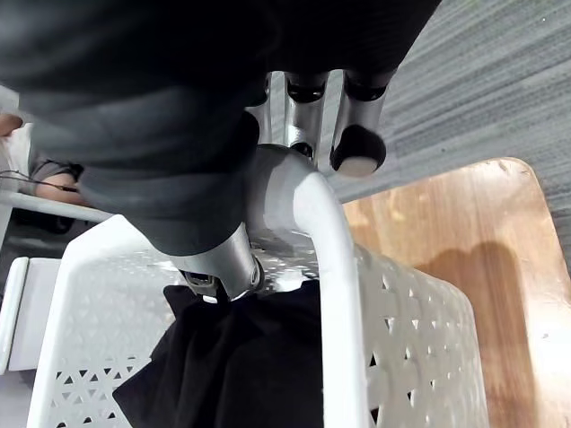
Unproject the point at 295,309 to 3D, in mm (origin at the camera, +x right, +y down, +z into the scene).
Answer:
(5, 51, 142)

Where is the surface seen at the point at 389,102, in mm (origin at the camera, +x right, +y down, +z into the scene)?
(273, -294, 740)

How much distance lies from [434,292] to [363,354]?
0.306ft

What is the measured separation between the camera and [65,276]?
190mm

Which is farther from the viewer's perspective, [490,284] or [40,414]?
[490,284]

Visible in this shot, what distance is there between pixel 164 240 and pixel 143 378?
15.3cm

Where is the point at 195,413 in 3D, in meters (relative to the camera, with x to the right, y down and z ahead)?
(-0.043, 0.096, 0.125)

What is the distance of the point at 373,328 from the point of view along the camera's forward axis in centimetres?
8.7

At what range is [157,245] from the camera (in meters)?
0.07

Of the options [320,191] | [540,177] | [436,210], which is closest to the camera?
[320,191]

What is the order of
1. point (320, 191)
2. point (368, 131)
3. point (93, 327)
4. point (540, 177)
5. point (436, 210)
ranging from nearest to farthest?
1. point (320, 191)
2. point (368, 131)
3. point (93, 327)
4. point (436, 210)
5. point (540, 177)

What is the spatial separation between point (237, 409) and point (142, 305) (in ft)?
0.45

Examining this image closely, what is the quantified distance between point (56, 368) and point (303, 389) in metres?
0.17

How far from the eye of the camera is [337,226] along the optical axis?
0.09 m

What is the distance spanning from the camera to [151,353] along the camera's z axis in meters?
0.20

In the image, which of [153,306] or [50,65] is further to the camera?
[153,306]

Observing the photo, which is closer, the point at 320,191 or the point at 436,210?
the point at 320,191

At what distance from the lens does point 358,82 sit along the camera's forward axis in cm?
8.7

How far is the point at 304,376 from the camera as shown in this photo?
120 millimetres

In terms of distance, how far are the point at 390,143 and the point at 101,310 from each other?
0.71m

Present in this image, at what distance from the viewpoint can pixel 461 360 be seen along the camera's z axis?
18.7 centimetres

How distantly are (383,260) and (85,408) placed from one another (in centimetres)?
22.7

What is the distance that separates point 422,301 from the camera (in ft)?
0.44
